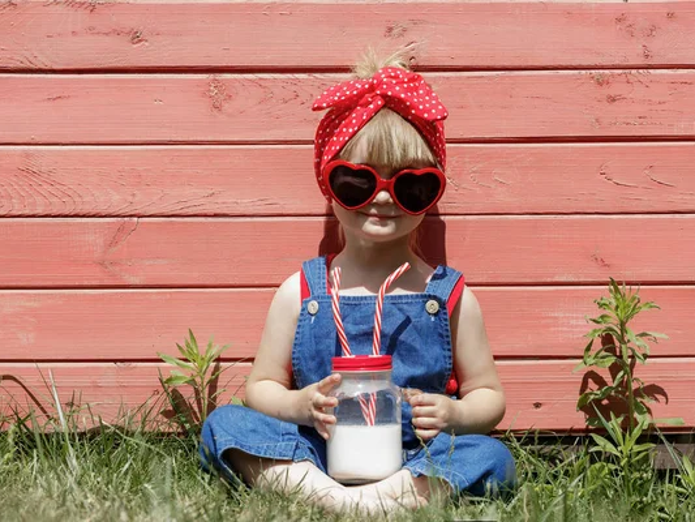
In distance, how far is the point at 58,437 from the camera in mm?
3074

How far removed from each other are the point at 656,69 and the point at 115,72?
5.56 ft

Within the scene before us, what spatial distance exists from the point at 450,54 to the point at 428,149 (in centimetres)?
42

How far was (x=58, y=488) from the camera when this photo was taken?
2445 mm

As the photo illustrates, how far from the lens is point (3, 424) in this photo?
10.2 feet

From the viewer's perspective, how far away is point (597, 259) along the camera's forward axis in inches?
122

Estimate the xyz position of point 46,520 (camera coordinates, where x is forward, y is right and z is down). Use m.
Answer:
(2.11, -0.64, 0.55)

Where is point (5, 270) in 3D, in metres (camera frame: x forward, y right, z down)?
(3.10, -1.07, 0.03)

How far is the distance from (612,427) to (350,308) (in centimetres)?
90

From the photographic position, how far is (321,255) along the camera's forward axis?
3118mm

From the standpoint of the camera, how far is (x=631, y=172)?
3.08 metres

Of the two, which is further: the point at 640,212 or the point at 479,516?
the point at 640,212

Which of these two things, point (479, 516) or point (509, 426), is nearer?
point (479, 516)

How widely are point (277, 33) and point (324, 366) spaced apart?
1042mm

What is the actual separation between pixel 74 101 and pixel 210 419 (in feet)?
3.58

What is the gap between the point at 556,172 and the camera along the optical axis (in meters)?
3.08

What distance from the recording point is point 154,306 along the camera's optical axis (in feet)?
10.2

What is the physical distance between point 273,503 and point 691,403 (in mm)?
1442

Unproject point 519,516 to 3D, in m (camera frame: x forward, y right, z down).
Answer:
(2.37, 0.42, 0.62)

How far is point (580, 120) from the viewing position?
3.07 meters
